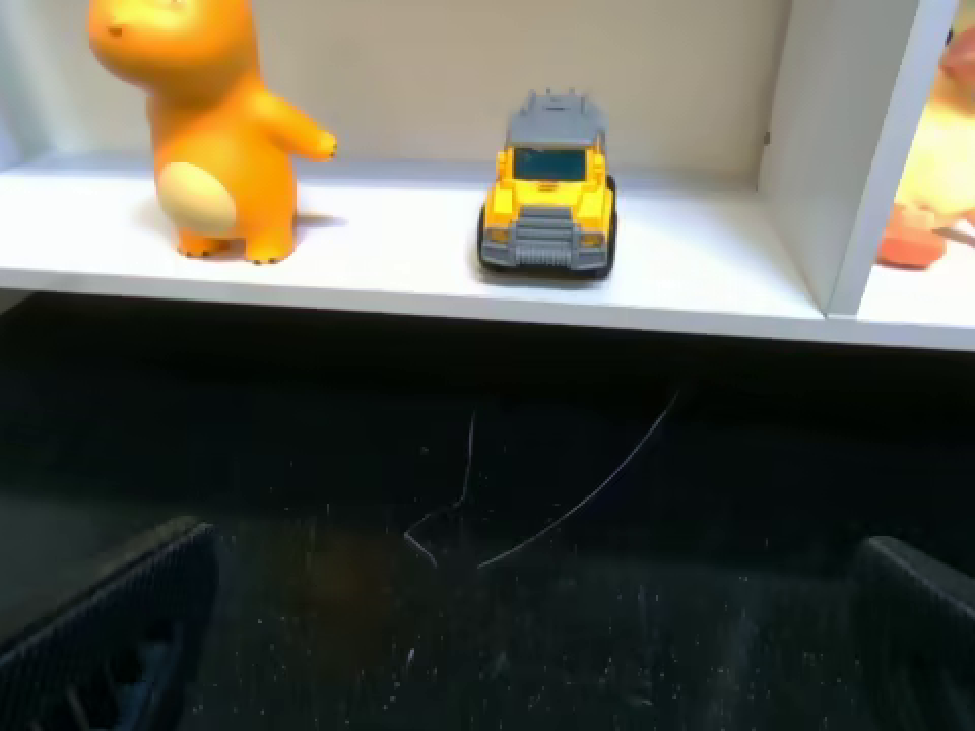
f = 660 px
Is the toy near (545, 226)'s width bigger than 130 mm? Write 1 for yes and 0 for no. 0
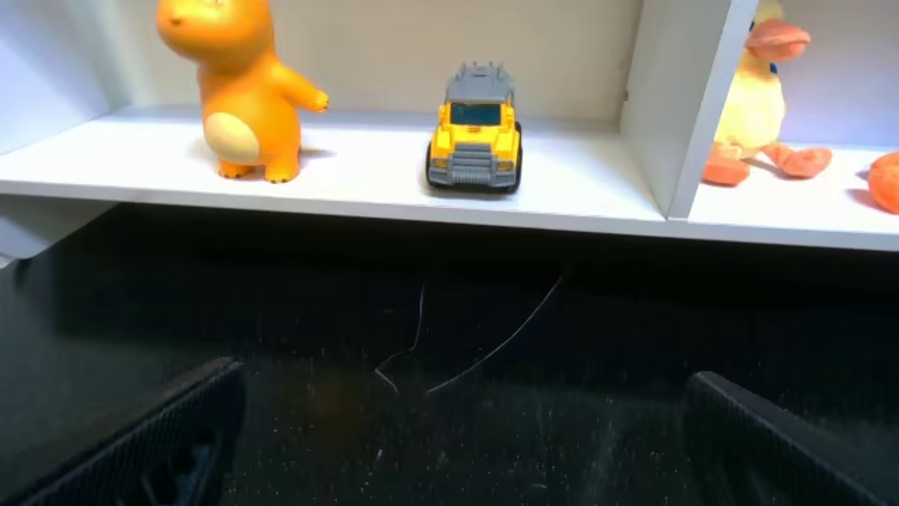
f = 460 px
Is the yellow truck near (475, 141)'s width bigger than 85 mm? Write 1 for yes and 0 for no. 0
